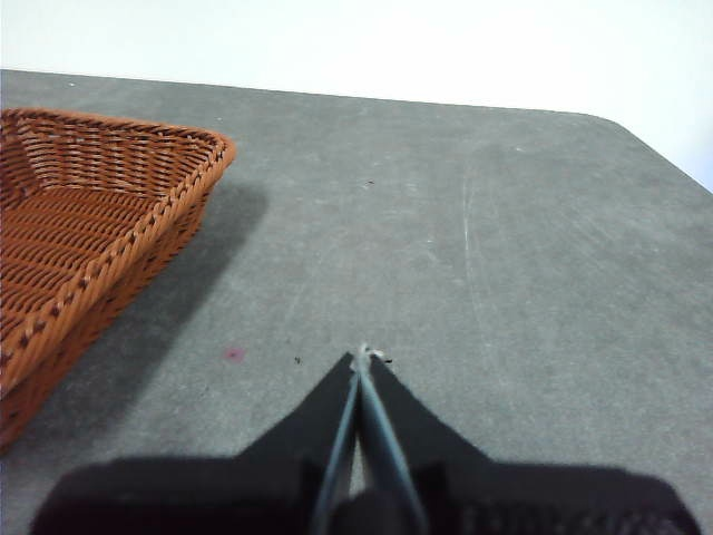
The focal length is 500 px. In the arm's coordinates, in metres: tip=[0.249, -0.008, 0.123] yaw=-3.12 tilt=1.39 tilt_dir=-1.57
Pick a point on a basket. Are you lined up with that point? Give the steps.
Basket: at (88, 223)
Going straight down, the gripper lands: below the picture
Offset right in the picture: about -0.190 m
Offset up in the picture: about 0.227 m
Picture right, in the arm's axes = (cos(yaw), sin(yaw)) = (cos(-3.12), sin(-3.12)) = (-1.000, -0.022)
Picture up, in the arm's axes = (-sin(yaw), cos(yaw)) = (0.022, -1.000)
Move = offset right * picture right + offset up * picture up = -0.190 * (-1.000, -0.022) + 0.227 * (0.022, -1.000) = (0.195, -0.223) m
Goal = tip + move = (0.249, -0.008) + (0.195, -0.223) = (0.444, -0.231) m
Distance to move = sqrt(0.195^2 + (-0.223)^2) = 0.296 m
Lined up (within 0.02 m)? 0.296 >= 0.02, so no
